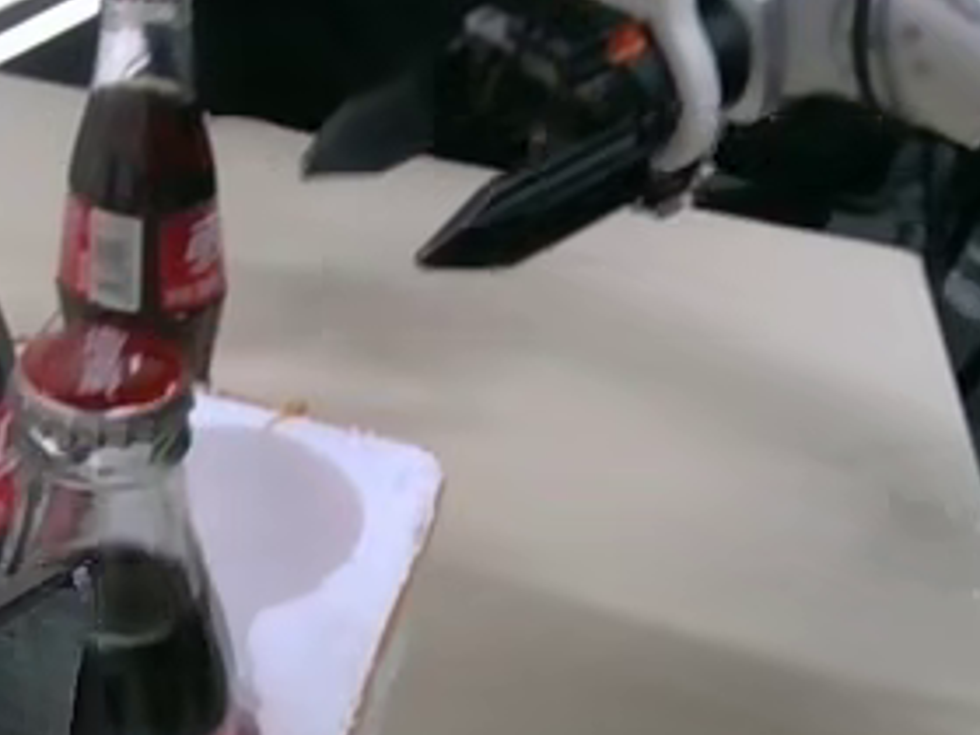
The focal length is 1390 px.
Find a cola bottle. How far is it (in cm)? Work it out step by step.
Position in the image: (141, 229)
Edges: (71, 169), (215, 169)
Size in the image = 215 - 71 = 144 px
Real size ≈ 4.4 cm
Distance = focal length * real size / size in the image = 1390 * 4.4 / 144 = 42.5 cm
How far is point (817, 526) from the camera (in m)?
0.53
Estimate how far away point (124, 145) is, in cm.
42.1
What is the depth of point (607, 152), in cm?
40.8
